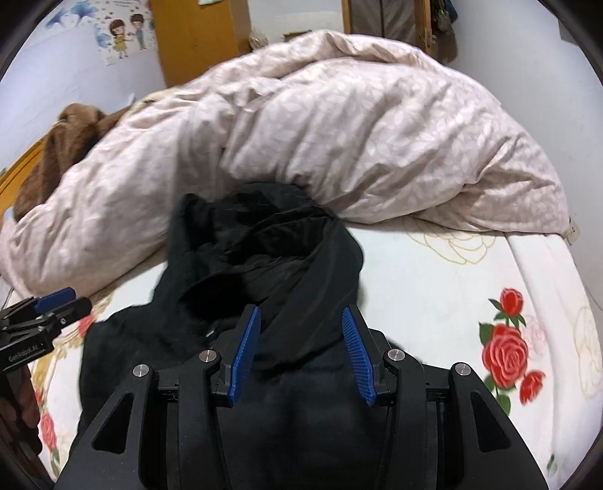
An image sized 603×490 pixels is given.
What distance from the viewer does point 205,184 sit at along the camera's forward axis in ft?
1.220

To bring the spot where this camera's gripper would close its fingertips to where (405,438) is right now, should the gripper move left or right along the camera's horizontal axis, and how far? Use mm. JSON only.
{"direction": "right", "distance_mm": 26}

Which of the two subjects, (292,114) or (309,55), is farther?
(309,55)

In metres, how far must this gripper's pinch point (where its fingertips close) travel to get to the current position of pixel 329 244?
0.118

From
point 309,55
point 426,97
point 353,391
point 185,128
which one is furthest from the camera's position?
point 309,55

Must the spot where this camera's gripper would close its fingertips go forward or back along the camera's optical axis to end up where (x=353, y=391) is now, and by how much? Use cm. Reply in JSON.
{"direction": "forward", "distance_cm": 6.2}

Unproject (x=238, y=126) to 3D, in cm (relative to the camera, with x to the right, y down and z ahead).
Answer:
(-9.7, -19.9, 31.7)

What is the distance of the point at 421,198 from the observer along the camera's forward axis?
31.0cm

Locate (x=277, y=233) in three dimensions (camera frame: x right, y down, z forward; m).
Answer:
(-0.030, -0.027, 0.310)

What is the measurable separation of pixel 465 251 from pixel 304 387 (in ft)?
1.042

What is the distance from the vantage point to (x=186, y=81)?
1.538 meters

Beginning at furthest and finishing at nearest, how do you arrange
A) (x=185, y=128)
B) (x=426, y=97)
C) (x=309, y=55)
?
(x=309, y=55)
(x=185, y=128)
(x=426, y=97)

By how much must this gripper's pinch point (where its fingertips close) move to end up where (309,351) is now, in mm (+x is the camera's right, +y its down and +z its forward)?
(7, 57, 79)

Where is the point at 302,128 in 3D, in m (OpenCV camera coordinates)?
(0.003, -0.171, 0.288)

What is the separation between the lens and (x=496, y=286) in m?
0.255

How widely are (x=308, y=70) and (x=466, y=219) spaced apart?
0.449 m

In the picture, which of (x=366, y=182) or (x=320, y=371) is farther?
(x=366, y=182)

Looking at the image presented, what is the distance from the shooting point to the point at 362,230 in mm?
374

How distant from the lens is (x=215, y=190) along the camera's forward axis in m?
0.391

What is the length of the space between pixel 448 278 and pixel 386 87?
29.6 cm

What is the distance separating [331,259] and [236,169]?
0.227 m

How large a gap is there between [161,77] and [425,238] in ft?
8.296

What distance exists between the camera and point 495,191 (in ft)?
0.870

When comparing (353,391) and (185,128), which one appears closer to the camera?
(353,391)

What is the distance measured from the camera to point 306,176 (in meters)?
0.319

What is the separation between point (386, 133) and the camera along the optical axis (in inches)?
11.00

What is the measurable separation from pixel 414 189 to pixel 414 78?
188mm
